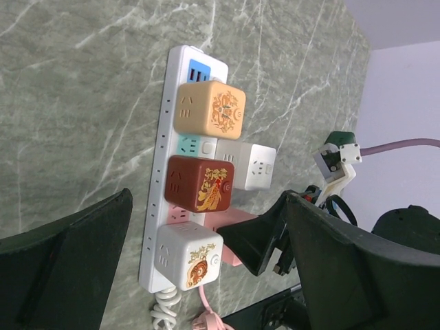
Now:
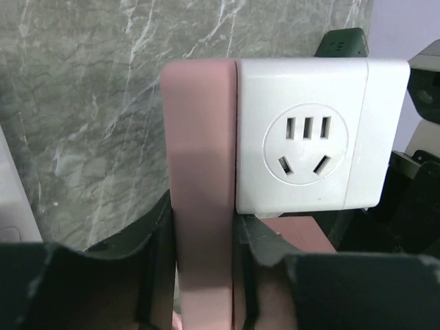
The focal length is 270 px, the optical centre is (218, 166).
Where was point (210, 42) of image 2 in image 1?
[281, 119]
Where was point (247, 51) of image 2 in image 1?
[295, 129]
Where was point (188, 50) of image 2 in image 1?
[273, 120]
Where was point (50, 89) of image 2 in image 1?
hidden
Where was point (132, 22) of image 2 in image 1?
[257, 100]
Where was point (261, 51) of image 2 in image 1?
[301, 131]
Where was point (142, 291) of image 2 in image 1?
on the gripper
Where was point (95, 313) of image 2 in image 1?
on the gripper
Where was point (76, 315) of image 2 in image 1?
on the gripper
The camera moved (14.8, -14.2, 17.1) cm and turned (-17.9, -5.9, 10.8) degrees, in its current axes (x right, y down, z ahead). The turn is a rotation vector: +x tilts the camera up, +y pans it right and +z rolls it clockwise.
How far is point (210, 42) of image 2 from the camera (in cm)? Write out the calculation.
Same point in image 1: (281, 119)
Lens distortion: small
Without the rotation = (281, 119) rotated by (17.9, 5.9, -10.8) degrees = (301, 5)
Disparity in x = 301 - 210 = 91 px
Pixels from centre = 301 - 218 = 83 px
Depth = (focal length * move right - pixels from centre * move ahead) / disparity = (270 * 14.8 - 83 * 17.1) / 91 = (3996 - 1419.3) / 91 = 2576.7 / 91 = 28.3 cm
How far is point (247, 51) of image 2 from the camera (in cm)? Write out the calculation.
Same point in image 1: (295, 129)
Lens distortion: small
Without the rotation = (295, 129) rotated by (17.9, 5.9, -10.8) degrees = (318, 14)
Disparity in x = 318 - 247 = 71 px
Pixels from centre = 318 - 218 = 100 px
Depth = (focal length * move right - pixels from centre * move ahead) / disparity = (270 * 14.8 - 100 * 17.1) / 71 = (3996 - 1710) / 71 = 2286 / 71 = 32.2 cm
